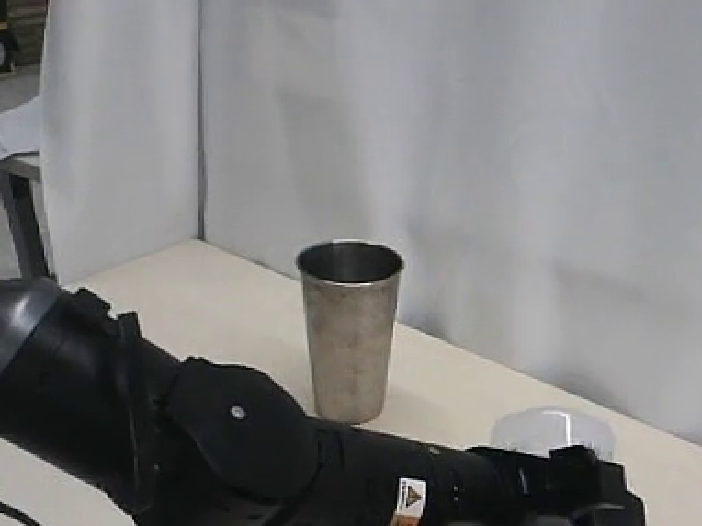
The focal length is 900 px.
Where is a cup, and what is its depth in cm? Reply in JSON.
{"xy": [346, 330], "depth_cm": 75.7}
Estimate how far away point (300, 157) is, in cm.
97.4
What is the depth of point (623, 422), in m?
0.87
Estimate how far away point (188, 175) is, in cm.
106.0
